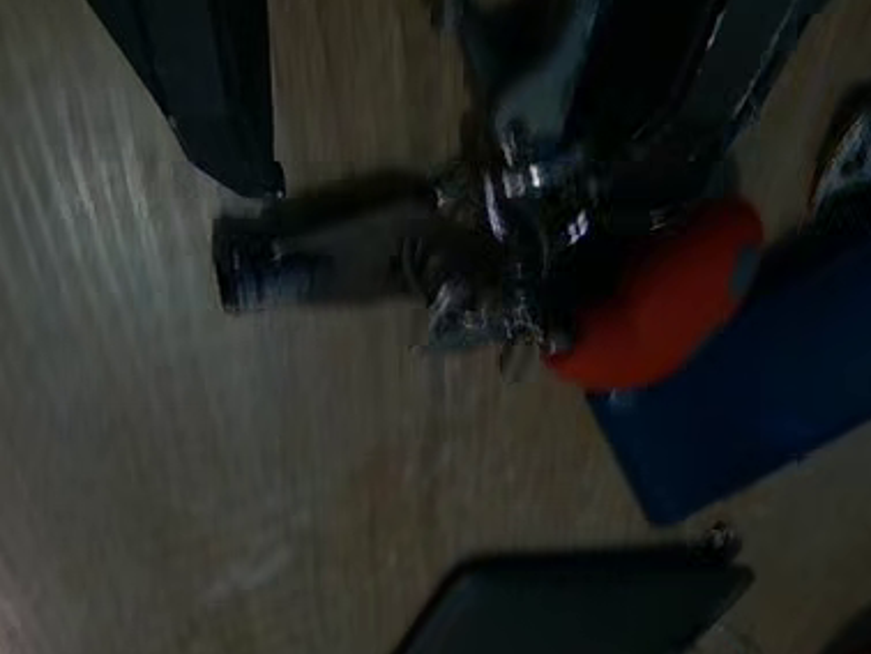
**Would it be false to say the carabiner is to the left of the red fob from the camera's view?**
no

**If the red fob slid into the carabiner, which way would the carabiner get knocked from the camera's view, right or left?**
left

